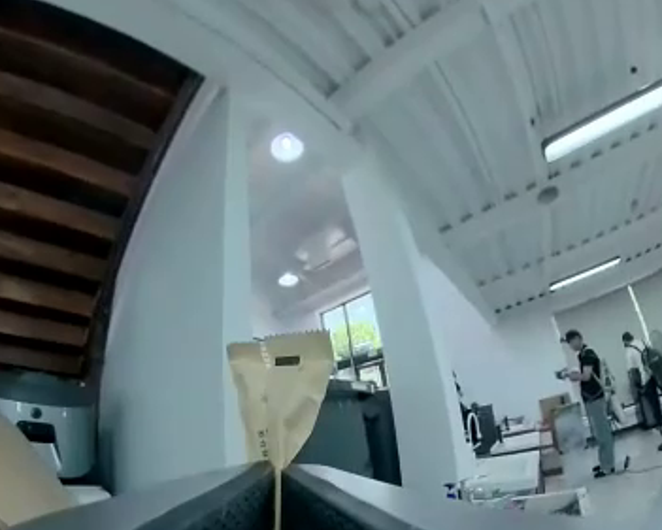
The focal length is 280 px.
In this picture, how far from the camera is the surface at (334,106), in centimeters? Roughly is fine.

Approx. 160 cm.

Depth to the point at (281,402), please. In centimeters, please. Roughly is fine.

Approx. 10 cm.

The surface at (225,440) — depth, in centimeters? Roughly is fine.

Approx. 50 cm.

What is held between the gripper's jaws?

A tan paper packet

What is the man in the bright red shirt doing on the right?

His shirt is black, not red; he's holding something

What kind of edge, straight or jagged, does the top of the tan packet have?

Jagged

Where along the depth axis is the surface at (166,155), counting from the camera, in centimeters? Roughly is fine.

Approx. 168 cm.

